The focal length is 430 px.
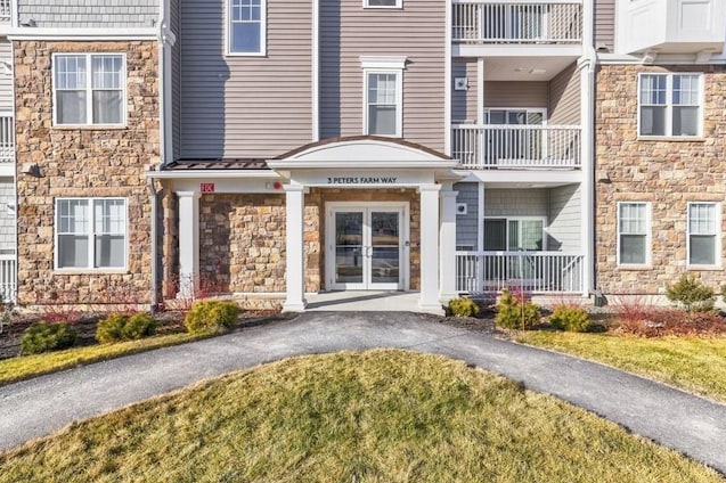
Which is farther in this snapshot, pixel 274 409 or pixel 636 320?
pixel 636 320

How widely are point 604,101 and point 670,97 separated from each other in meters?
1.63

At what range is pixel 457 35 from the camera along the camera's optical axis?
457 inches

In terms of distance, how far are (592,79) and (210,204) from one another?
1040 cm

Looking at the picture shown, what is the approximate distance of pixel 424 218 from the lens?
9.31 metres

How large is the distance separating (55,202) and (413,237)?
8.84 meters

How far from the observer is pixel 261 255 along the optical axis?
11246 millimetres

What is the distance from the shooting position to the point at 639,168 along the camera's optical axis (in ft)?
36.0

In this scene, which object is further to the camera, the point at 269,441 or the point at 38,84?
the point at 38,84

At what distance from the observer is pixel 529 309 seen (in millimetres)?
8284

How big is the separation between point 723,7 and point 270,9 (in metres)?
11.1

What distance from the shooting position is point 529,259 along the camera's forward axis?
37.7 ft

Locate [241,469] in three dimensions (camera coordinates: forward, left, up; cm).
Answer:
(392, 112, -211)

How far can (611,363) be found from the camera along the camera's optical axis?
20.6 feet

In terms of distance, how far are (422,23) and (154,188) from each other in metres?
8.10

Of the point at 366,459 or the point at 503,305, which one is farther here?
the point at 503,305

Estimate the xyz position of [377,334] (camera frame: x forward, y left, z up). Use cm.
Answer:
(760, -27, -166)

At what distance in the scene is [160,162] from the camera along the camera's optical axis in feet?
33.5

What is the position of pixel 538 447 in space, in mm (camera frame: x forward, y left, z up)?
(4247, -1754, -2056)

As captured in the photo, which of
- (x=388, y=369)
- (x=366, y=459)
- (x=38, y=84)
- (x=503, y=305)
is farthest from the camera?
(x=38, y=84)

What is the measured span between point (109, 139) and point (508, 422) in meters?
10.4

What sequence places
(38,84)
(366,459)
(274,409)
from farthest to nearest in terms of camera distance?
(38,84), (274,409), (366,459)

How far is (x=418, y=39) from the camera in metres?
11.4
